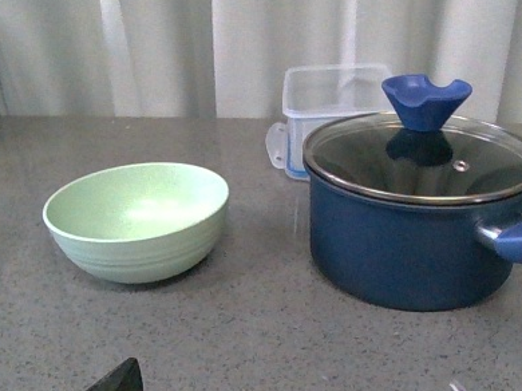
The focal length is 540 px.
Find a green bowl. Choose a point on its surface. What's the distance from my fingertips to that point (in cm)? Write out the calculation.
Where the fingertips would meet: pixel (348, 373), depth ≈ 10.0 cm
Green bowl: pixel (138, 221), depth ≈ 45.5 cm
Ahead = object depth - fingertip depth = 45.5 - 10.0 = 35.5 cm
Right of the fingertips ≈ -15.2 cm
Down from the fingertips ≈ -5.0 cm
Distance = sqrt(ahead^2 + right^2 + down^2) = sqrt(35.5^2 + (-15.2)^2 + (-5.0)^2) = 38.9 cm
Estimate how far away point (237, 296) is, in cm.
38.8
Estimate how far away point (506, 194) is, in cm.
32.6
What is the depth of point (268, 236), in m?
0.46
